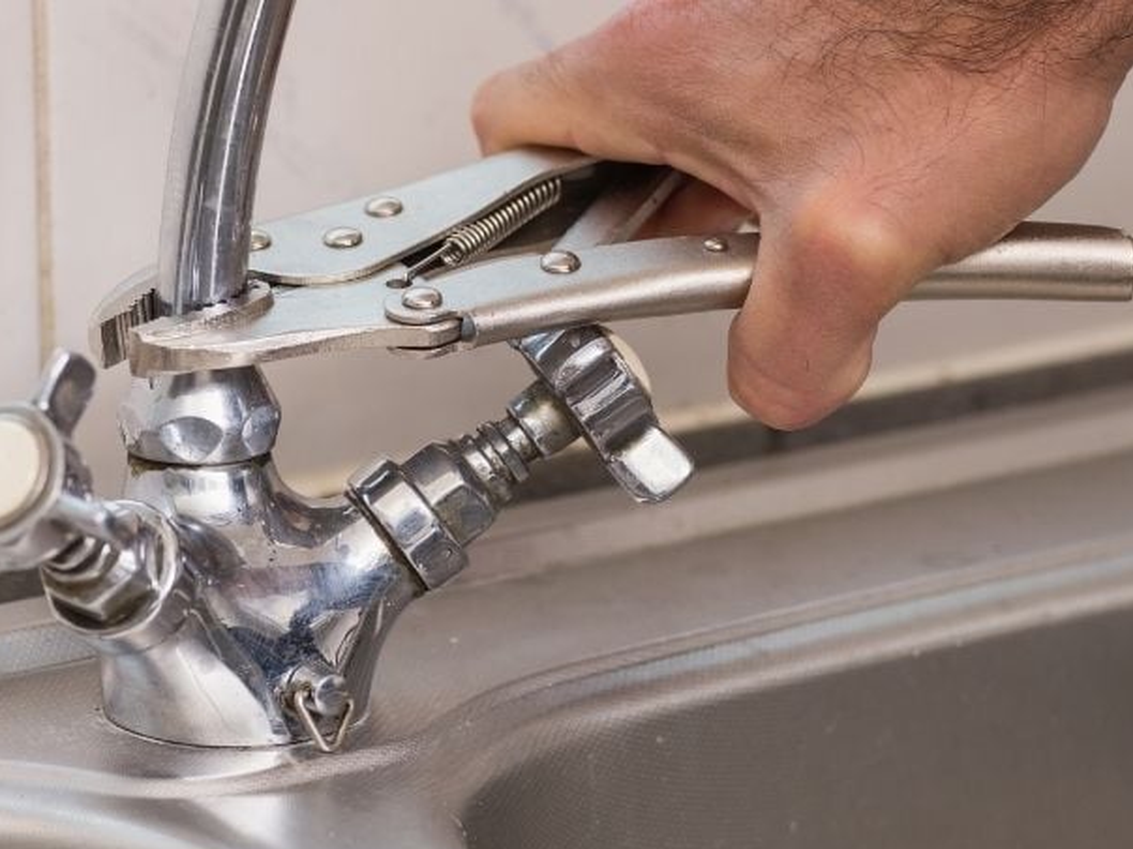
Prompt: Give me the depth of the metal spring on pliers near (490, 227).
A: 2.108 meters
B: 0.341 meters
C: 0.626 meters
D: 1.149 meters
Response: C

Prompt: Is the metal spring on pliers near (490, 227)'s width under 0.02 meters?
A: Yes
B: No
Response: A

